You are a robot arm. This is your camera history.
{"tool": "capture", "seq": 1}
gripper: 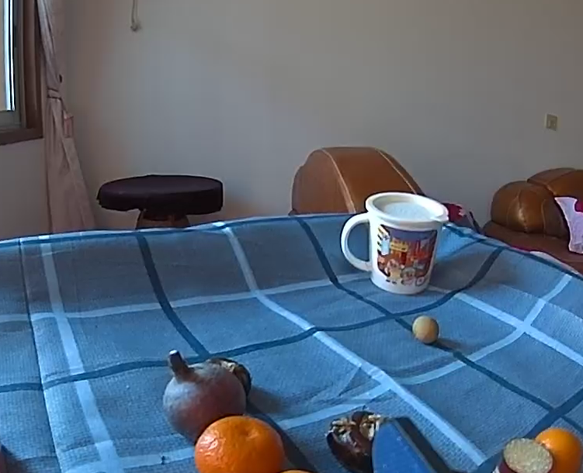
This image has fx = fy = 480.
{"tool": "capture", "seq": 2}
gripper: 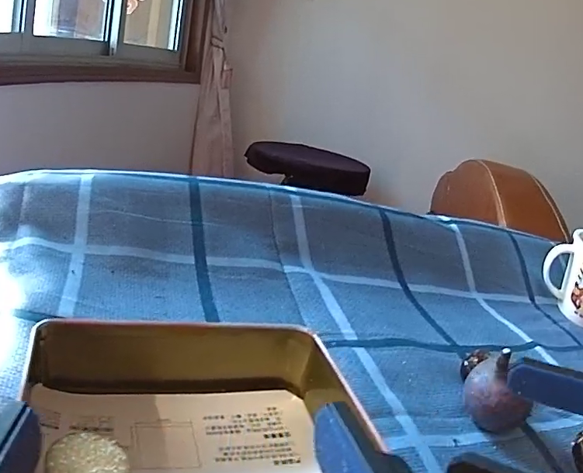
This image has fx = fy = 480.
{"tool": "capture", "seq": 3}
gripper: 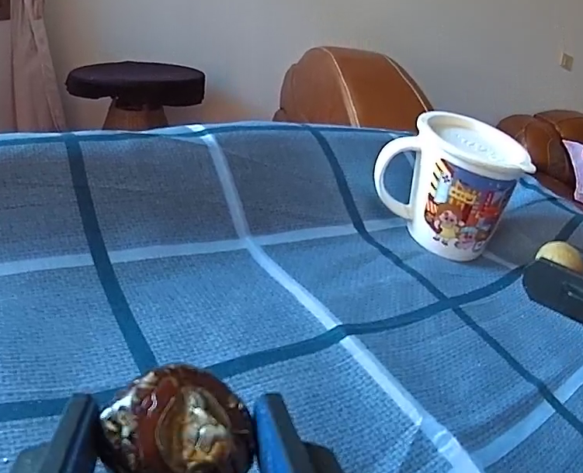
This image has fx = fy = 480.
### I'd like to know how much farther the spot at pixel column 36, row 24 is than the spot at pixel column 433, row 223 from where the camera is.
147.8 cm

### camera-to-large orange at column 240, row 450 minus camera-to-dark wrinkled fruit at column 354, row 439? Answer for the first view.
-3.4 cm

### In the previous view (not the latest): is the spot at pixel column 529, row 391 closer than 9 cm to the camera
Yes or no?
no

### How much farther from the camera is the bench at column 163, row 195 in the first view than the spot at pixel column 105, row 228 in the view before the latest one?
168.7 cm

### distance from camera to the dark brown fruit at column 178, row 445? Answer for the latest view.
9.6 cm

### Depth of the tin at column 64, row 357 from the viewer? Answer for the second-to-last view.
21.9 cm

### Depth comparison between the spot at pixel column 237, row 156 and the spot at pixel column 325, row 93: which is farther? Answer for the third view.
the spot at pixel column 325, row 93

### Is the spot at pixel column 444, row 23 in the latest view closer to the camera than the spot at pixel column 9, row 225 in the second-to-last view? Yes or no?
no

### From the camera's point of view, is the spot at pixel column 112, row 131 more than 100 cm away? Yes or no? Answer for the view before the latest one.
yes

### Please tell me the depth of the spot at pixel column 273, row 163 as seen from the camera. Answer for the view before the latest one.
218.1 cm

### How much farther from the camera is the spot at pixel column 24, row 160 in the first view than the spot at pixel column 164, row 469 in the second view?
183.0 cm

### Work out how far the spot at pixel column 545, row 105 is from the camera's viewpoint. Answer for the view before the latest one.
230.5 cm

